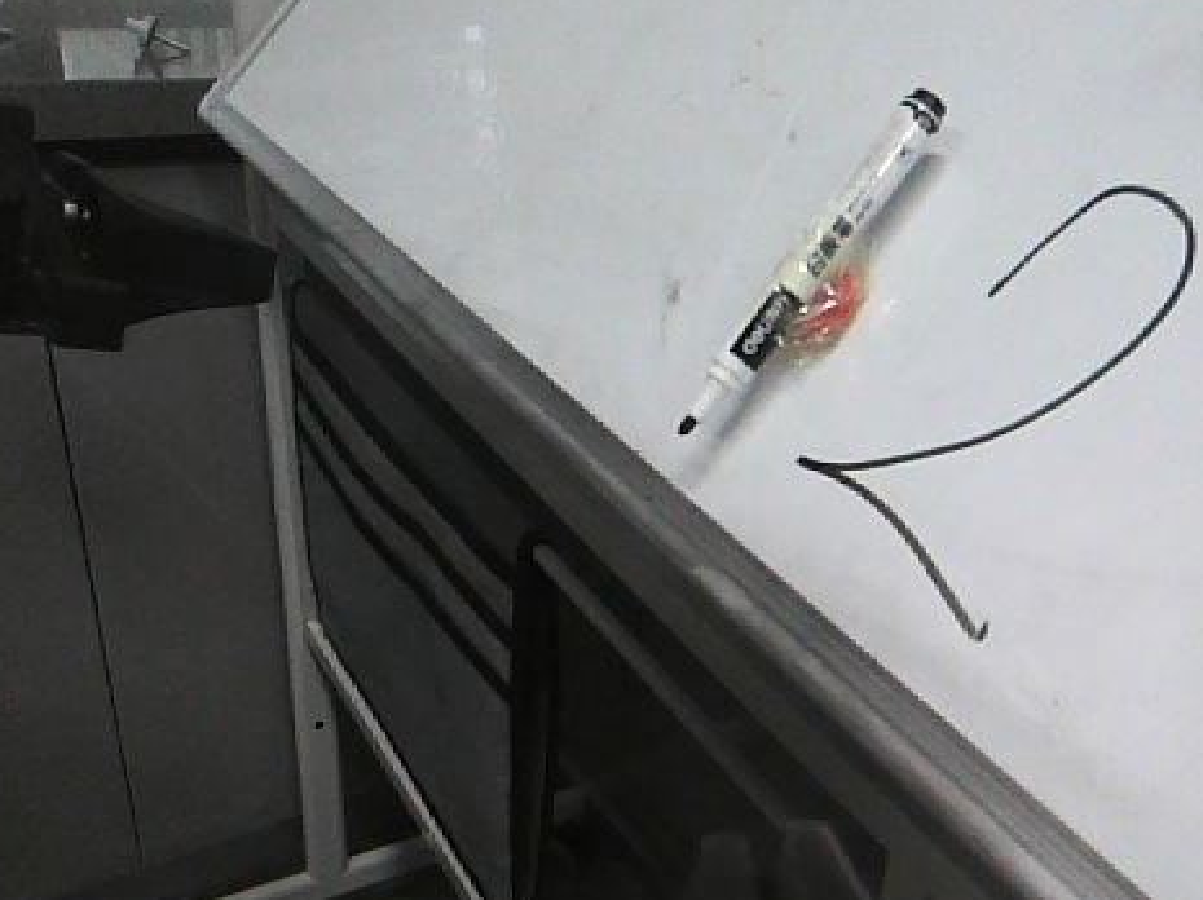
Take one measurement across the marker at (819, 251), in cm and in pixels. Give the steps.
True size ≈ 13.5 cm
Edges: (686, 432), (936, 95)
Size in the image = √((936 − 686)² + (432 − 95)²) = 420 px
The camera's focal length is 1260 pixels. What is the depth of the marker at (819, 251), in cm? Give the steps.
Distance from the camera = focal length × true size / size in the image = 1260 × 13.5 / 420 = 40.5 cm
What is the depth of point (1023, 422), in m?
0.366
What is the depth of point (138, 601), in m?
1.082
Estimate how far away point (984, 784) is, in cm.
32.2
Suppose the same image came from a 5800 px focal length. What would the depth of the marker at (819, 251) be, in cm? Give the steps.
Distance from the camera = focal length × true size / size in the image = 5800 × 13.5 / 420 = 186.4 cm
